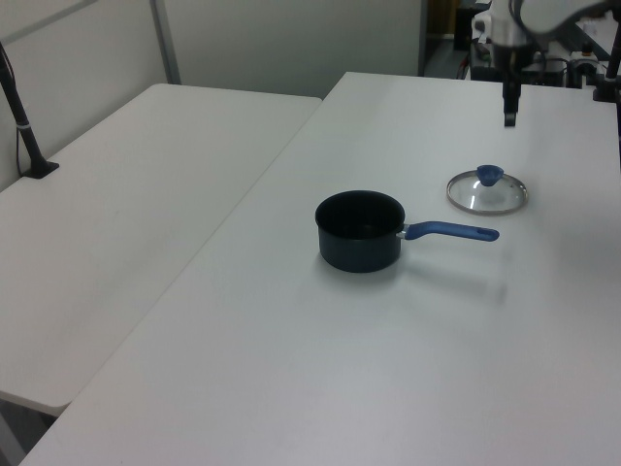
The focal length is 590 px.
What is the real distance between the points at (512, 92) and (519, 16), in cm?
18.7
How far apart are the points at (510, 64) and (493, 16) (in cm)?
9.7
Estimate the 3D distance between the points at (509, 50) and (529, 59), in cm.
4.6
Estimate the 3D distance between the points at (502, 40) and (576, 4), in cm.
19.5
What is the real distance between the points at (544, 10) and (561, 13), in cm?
2.5
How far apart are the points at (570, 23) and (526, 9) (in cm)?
7.2
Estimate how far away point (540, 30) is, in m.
0.96
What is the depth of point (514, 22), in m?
1.07
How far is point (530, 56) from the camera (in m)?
1.13
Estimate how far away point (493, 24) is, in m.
1.10
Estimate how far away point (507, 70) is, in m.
1.14
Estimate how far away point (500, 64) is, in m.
1.14
